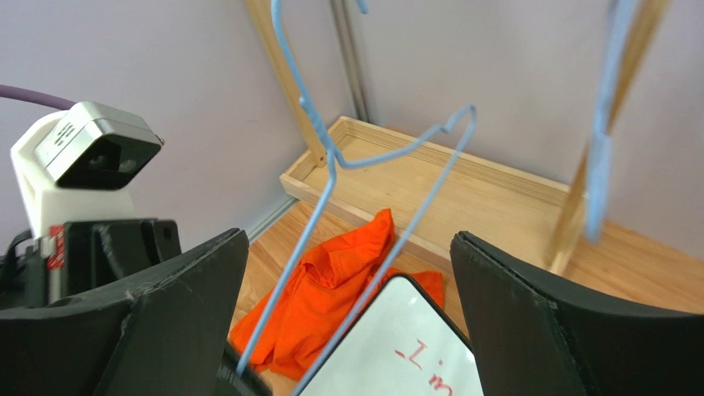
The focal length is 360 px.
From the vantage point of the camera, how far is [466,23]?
0.570 metres

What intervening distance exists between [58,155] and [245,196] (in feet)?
2.074

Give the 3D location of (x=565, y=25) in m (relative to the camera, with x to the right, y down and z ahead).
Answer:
(0.291, -0.230, 0.469)

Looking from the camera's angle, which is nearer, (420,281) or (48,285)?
(48,285)

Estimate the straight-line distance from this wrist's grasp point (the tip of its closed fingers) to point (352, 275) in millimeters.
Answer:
481

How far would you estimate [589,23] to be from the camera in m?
0.449

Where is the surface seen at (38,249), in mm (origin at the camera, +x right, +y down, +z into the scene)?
(-144, 25, 164)

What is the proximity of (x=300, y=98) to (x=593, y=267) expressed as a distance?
1.917 feet

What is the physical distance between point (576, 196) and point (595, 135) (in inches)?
4.08

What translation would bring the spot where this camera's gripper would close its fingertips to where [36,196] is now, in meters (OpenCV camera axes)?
(-0.150, -0.017, 0.020)

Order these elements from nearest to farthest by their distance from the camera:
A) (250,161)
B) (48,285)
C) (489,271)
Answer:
(489,271)
(48,285)
(250,161)

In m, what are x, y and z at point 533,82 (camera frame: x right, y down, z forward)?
(0.294, -0.181, 0.555)

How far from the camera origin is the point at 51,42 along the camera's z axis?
45.8 centimetres

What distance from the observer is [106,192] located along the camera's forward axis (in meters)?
0.198

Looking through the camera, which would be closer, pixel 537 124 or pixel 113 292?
pixel 113 292

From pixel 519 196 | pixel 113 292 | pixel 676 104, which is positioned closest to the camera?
pixel 113 292

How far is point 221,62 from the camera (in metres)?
0.629

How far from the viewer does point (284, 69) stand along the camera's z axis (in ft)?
2.197

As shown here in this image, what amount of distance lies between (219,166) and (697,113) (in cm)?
74.8

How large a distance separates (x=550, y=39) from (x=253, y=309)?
65.7 centimetres

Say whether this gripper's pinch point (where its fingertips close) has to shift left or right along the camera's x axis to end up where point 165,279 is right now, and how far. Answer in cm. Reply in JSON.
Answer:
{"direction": "left", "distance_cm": 4.6}

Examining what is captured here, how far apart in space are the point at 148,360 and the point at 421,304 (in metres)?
0.358

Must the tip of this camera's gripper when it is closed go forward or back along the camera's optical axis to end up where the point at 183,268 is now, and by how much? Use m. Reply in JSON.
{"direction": "back", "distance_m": 0.050}

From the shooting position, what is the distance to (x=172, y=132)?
2.034 feet

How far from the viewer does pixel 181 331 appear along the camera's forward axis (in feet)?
0.309

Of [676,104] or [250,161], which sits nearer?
[676,104]

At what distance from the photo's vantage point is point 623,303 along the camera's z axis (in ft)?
0.242
